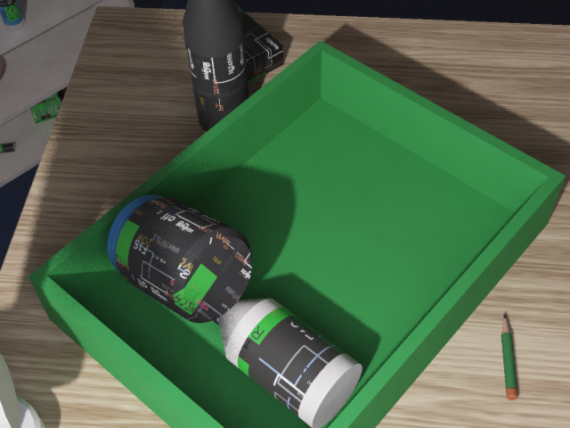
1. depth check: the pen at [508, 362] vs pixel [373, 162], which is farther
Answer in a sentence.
Pixel [373, 162] is further.
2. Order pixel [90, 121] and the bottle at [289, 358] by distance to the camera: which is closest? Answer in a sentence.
The bottle at [289, 358] is closer.
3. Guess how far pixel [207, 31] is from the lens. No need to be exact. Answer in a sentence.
That's 81 centimeters.
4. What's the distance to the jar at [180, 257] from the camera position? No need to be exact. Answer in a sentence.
I'd say 67 centimeters.
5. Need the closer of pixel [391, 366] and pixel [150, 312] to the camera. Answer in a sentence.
It's pixel [391, 366].
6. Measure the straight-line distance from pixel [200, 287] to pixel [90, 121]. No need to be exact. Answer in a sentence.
That's roughly 35 centimeters.
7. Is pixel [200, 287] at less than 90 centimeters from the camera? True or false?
True
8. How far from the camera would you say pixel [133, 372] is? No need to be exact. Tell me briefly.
About 68 centimeters from the camera.
